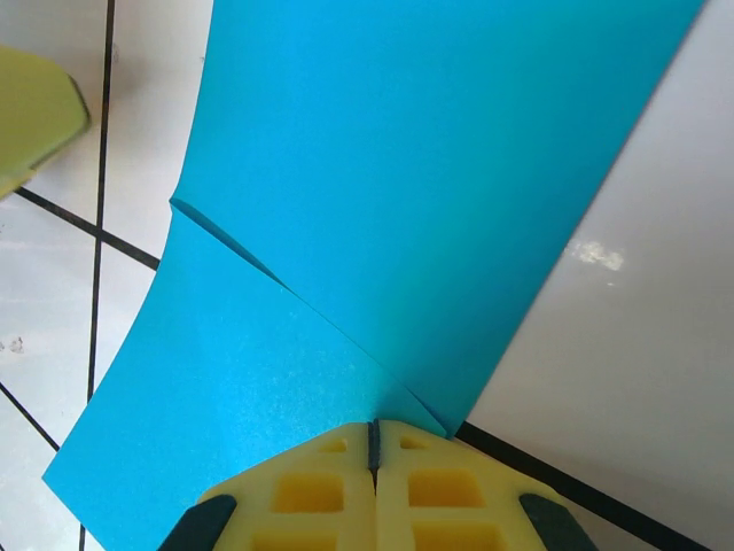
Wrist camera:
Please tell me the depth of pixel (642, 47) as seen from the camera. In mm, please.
about 62 mm
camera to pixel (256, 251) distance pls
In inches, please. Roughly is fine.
about 4 in
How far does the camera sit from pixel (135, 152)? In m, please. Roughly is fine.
about 0.13 m
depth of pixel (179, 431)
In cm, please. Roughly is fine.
about 13 cm
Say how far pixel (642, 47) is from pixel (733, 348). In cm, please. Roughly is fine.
about 4 cm
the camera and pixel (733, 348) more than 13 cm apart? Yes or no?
no
